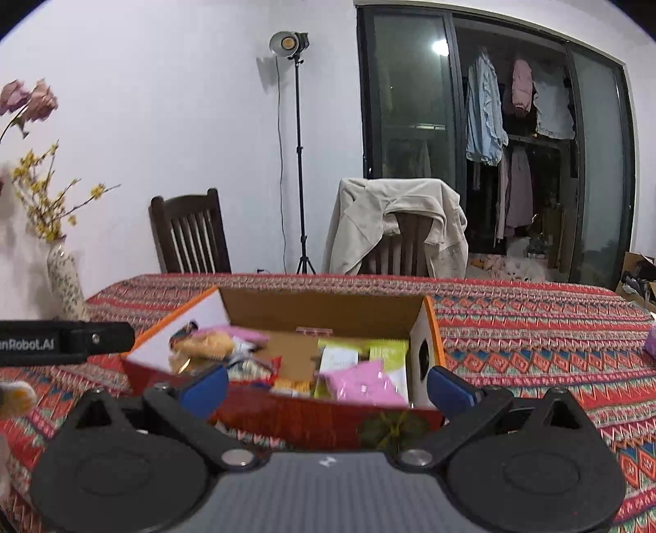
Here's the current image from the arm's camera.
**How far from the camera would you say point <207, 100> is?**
1.06 m.

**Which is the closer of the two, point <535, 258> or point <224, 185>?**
Point <224, 185>.

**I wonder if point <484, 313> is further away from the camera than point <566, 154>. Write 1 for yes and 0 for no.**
0

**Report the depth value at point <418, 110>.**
1.74 m.

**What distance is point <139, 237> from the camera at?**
0.82 m.

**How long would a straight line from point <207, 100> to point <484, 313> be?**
1.32 m.

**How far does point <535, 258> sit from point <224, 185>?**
3.52 m.

